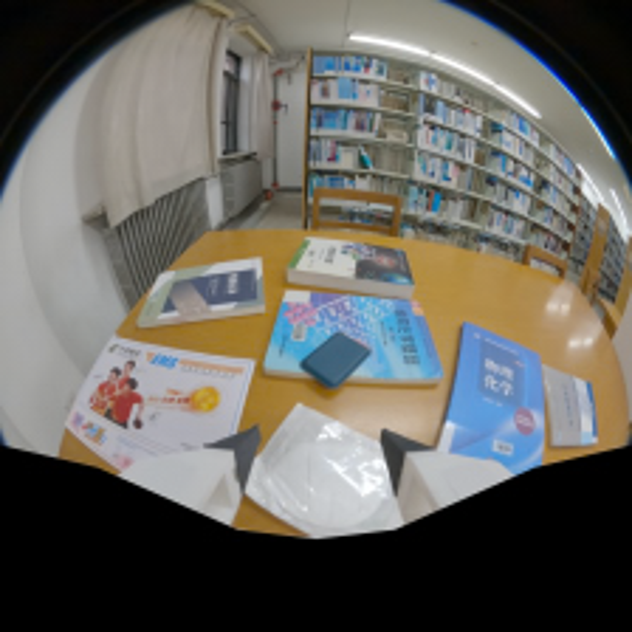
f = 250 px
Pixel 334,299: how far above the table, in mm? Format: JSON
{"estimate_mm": 15}
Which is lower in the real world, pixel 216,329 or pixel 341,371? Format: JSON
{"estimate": "pixel 216,329"}
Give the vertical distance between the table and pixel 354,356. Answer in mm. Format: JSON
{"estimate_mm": 20}
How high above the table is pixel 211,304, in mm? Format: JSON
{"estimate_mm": 15}
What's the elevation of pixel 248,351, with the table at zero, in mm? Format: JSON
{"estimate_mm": 0}
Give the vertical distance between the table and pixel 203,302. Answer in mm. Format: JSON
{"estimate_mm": 16}
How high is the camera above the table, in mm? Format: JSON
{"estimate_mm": 283}
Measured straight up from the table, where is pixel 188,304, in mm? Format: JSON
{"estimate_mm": 15}
